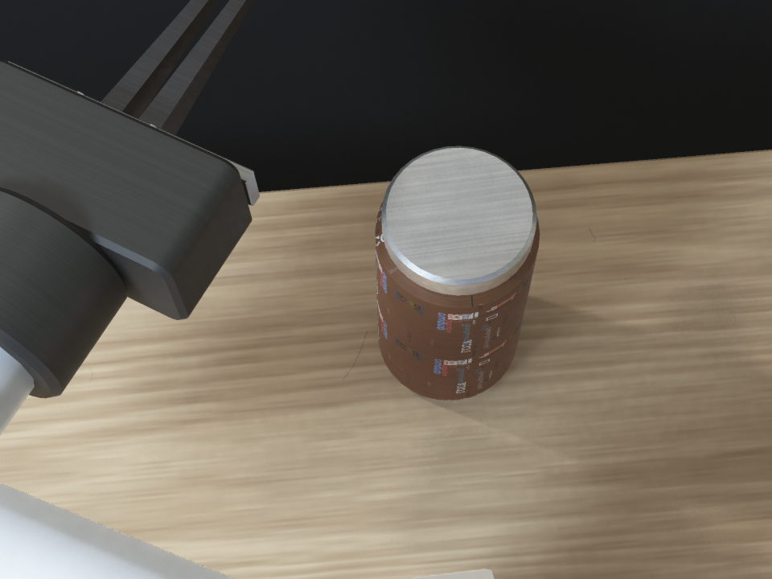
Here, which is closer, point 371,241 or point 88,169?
point 88,169

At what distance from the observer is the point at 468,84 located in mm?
1023

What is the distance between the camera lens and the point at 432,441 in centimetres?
76.0

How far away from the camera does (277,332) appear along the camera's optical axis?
2.573ft

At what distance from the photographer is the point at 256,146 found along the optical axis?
42.42 inches

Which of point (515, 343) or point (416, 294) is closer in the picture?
point (416, 294)

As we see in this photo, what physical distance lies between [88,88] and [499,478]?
0.419 metres

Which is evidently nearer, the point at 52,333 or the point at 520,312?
the point at 52,333

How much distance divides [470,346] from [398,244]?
0.265 ft

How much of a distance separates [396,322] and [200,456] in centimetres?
13.9

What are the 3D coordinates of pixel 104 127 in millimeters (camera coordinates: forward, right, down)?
(558, -108, -62)

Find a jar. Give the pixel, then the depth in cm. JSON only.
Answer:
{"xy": [453, 270], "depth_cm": 63.1}

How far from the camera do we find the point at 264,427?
763 mm

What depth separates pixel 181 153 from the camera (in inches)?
21.69

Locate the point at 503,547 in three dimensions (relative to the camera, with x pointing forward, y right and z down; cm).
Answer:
(73.8, 5.9, 13.1)

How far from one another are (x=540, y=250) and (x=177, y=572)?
1.612 feet

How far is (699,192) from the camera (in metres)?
0.816

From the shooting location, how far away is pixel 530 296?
31.18 inches
